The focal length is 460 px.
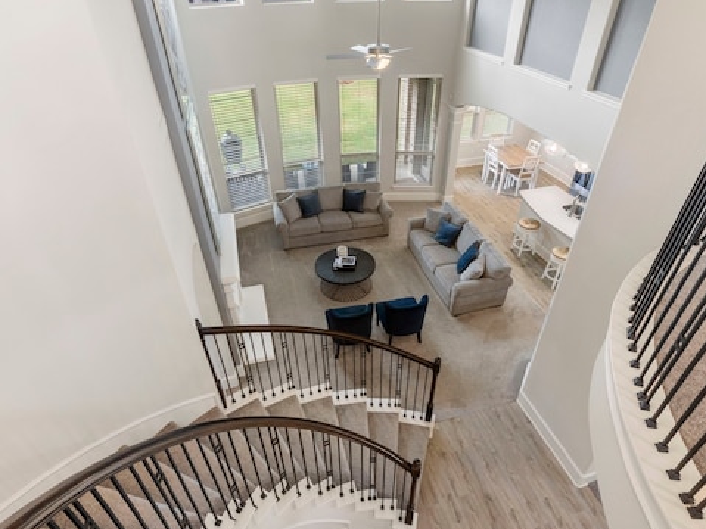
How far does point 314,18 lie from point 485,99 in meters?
3.16

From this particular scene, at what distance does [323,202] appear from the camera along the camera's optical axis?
8701 mm

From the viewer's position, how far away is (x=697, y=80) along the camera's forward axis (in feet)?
9.13

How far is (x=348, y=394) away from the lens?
4.82 metres

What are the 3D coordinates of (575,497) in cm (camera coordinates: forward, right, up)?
(451, 226, -236)

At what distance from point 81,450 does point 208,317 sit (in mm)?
2015

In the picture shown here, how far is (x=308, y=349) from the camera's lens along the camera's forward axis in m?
6.24

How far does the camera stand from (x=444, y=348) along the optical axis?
6.32m

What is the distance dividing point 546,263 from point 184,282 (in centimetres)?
648

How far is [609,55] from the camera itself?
543 cm

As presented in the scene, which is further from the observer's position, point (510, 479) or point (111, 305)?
point (510, 479)

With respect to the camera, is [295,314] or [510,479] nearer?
[510,479]

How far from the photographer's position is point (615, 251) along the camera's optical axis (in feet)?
11.8

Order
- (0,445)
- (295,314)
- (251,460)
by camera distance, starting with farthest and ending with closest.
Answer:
(295,314), (251,460), (0,445)

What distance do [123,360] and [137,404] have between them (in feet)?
1.46

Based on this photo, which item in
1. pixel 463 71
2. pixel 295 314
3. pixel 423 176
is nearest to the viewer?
pixel 295 314

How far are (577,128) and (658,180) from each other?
3186 millimetres

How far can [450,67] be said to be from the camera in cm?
855

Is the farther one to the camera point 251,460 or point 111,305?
point 251,460

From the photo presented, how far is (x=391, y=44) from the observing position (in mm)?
8223

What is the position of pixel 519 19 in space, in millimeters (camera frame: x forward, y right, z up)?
(6730, 2447, 3581)

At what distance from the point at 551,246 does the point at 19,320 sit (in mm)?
7557

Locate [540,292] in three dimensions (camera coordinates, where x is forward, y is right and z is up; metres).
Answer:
(7.41, 3.08, -0.46)
